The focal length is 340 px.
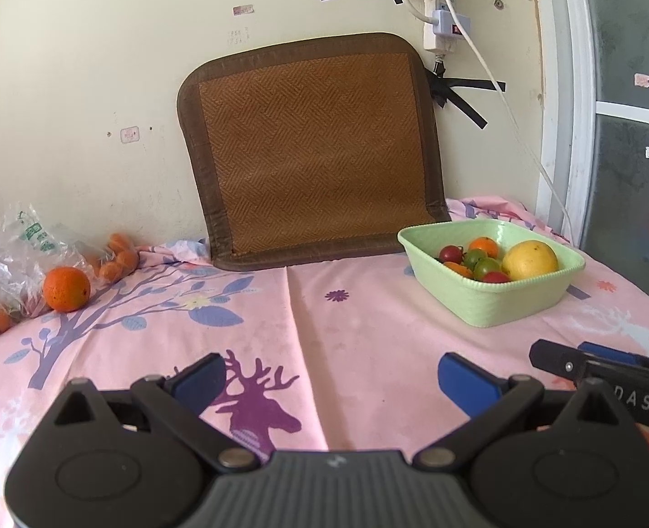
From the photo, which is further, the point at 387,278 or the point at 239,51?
the point at 239,51

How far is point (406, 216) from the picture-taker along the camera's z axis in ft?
1.775

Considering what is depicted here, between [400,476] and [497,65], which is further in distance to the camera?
[497,65]

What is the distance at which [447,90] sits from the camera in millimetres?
489

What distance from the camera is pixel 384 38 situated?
0.436 metres

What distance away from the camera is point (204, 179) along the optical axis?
1.616 feet

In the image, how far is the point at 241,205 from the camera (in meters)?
0.515

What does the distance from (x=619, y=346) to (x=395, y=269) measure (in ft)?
0.920

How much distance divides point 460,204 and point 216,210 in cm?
40.4

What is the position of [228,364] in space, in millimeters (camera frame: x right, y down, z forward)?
(-81, 83, 268)

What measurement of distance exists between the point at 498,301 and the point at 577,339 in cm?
9.5

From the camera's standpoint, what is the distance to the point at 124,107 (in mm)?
428

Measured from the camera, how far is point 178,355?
0.279 m

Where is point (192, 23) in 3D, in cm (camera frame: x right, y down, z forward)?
(-20.6, -37.0, 39.5)

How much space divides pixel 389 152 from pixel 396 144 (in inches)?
0.64

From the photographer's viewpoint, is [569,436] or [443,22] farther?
[443,22]

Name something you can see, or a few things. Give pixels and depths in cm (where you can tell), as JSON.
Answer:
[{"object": "woven brown mat", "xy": [314, 151], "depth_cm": 49.3}, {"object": "crumpled clear plastic bag", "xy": [6, 256]}, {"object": "pale green basin", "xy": [492, 283], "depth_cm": 24.8}, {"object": "large yellow citrus", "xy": [530, 260], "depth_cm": 28.0}, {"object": "pink patterned bedsheet", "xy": [351, 310], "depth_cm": 33.4}]

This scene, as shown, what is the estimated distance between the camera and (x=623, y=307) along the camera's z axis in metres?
0.277
